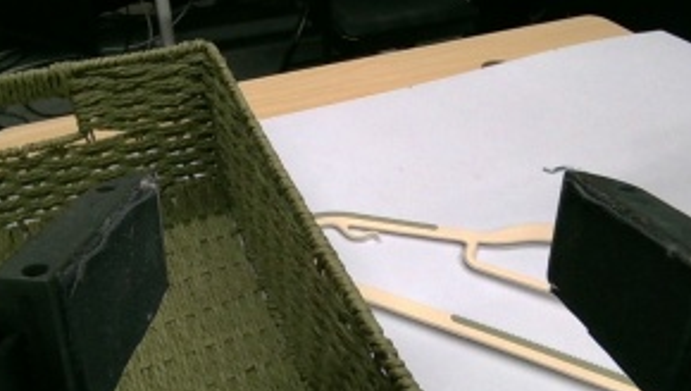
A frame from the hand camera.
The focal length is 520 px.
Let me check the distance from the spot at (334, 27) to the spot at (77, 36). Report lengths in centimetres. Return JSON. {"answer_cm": 92}
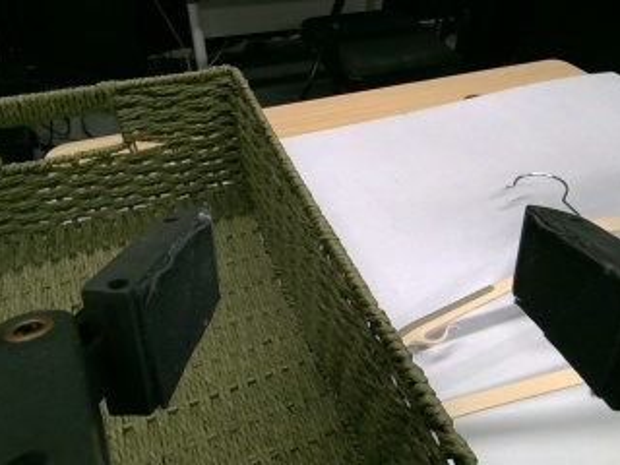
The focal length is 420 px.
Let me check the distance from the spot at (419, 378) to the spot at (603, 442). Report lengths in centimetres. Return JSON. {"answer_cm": 19}
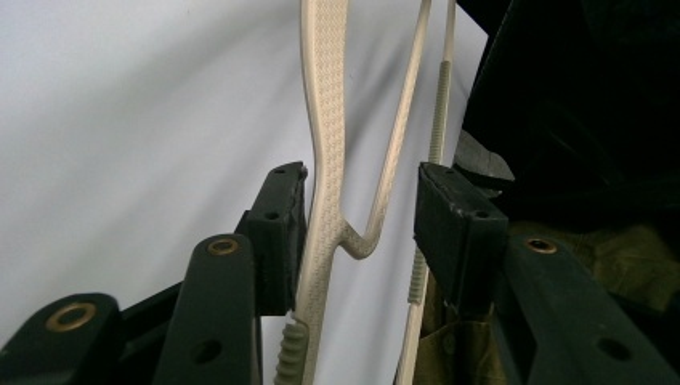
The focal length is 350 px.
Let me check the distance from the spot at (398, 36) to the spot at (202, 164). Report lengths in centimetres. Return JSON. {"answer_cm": 27}
